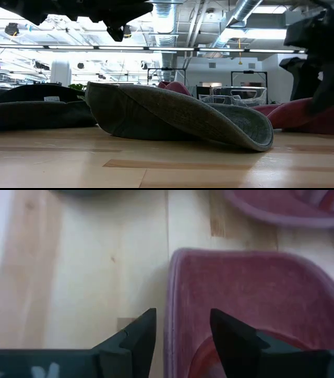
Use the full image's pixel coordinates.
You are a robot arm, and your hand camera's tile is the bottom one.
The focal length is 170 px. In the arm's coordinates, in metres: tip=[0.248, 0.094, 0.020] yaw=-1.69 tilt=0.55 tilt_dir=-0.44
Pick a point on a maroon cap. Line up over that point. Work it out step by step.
Maroon cap: pixel (245, 289)
Spot straight below the gripper: (175, 313)
Gap right in the picture ≈ 0.066 m
Gap up in the picture ≈ 0.021 m
Picture right, in the arm's axes = (cos(yaw), sin(yaw)) = (cos(-1.69), sin(-1.69)) = (-0.119, -0.993)
Picture up, in the arm's axes = (-sin(yaw), cos(yaw)) = (0.993, -0.119)
Move = gap right · picture right + gap up · picture up = 0.066 · (-0.119, -0.993) + 0.021 · (0.993, -0.119) = (0.013, -0.068) m
New position = tip + move = (0.248, 0.094) + (0.013, -0.068) = (0.261, 0.026) m
Length of the move = √(0.013² + (-0.068)²) = 0.069 m
Lined up before the move (within 0.02 m)? 0.069 ≥ 0.02, so no
